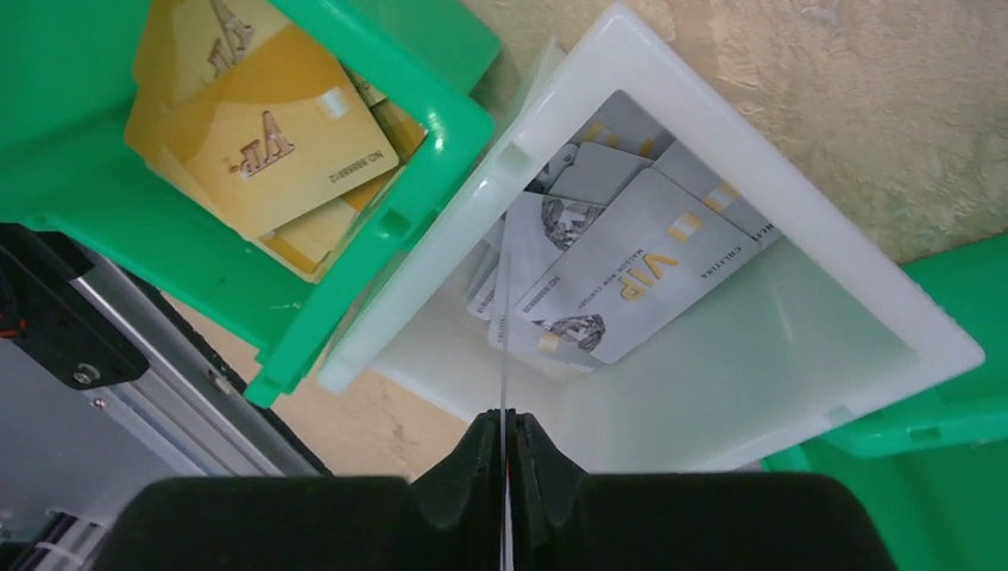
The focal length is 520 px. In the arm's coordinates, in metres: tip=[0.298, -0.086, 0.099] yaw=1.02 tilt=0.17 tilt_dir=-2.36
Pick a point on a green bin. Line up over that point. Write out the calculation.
Green bin: pixel (82, 189)
Going straight down, the gripper lands at: (535, 263)
Gap right in the image ≈ -0.176 m
Gap up in the image ≈ 0.025 m
Image right, in the arm's axes = (cos(yaw), sin(yaw)) = (cos(1.02), sin(1.02)) = (0.523, 0.852)
Image up, in the arm's axes = (-sin(yaw), cos(yaw)) = (-0.852, 0.523)
Move = gap right * image right + gap up * image up = -0.176 * (0.523, 0.852) + 0.025 * (-0.852, 0.523) = (-0.113, -0.137) m
Target = tip + move = (0.298, -0.086) + (-0.113, -0.137) = (0.185, -0.223) m
Distance to move = sqrt((-0.113)^2 + (-0.137)^2) = 0.178 m
Lined up to begin with (within 0.02 m)? 0.178 >= 0.02, so no
